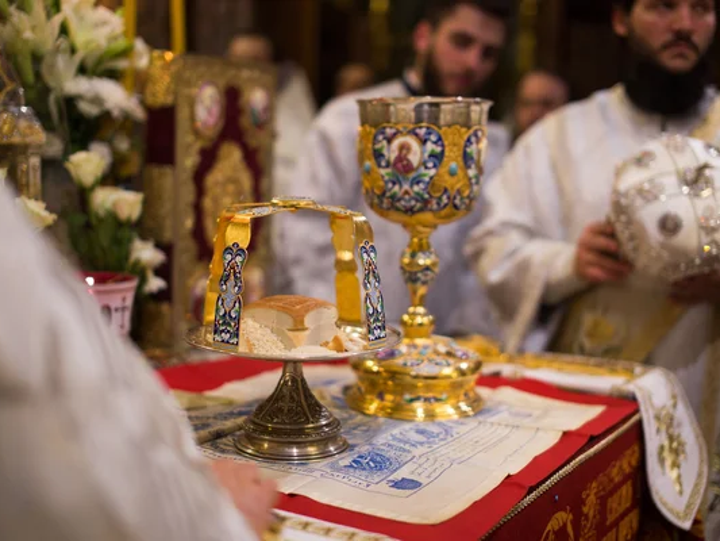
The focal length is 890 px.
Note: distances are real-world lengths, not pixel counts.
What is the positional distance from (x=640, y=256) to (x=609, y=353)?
51 cm

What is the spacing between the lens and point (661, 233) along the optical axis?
1.84 m

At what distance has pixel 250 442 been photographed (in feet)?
4.55

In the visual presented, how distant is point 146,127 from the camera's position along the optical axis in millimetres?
2181

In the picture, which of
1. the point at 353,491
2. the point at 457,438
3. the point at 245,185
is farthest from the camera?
the point at 245,185

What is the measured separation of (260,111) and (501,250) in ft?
2.51

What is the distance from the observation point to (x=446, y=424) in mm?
1592

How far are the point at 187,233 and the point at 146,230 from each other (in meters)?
0.10

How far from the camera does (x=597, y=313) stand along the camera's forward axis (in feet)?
7.81

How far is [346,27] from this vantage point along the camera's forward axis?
5.63 metres

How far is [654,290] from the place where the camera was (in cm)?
220

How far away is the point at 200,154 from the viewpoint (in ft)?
7.25

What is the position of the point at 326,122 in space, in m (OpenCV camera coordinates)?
(-0.13, -0.56, 3.38)

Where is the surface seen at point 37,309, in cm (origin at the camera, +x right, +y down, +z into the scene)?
(-23, 3, 65)

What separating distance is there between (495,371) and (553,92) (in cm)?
249

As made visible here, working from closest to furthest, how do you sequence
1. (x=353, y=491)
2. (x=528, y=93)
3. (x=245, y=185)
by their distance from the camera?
(x=353, y=491)
(x=245, y=185)
(x=528, y=93)

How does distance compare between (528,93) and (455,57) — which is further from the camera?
(528,93)

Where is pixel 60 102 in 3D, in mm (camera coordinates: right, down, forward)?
(-637, -357, 1894)

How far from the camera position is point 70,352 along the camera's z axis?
0.65 m

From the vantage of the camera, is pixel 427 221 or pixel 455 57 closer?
pixel 427 221

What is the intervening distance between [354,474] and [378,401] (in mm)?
353

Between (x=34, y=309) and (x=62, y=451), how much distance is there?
0.34ft

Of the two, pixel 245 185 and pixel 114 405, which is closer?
pixel 114 405
